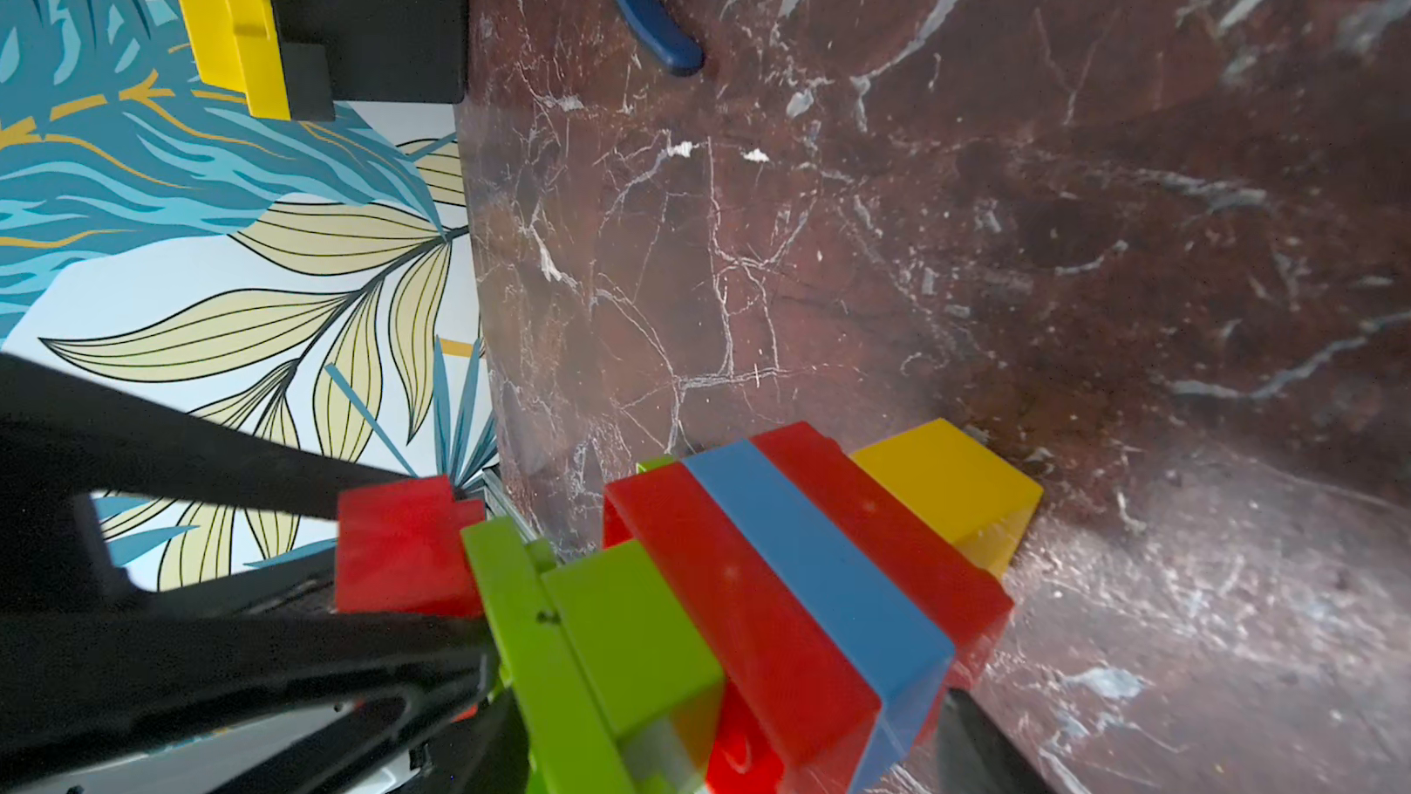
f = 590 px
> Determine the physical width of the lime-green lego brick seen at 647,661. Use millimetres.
19 millimeters
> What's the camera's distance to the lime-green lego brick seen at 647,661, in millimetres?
92 millimeters
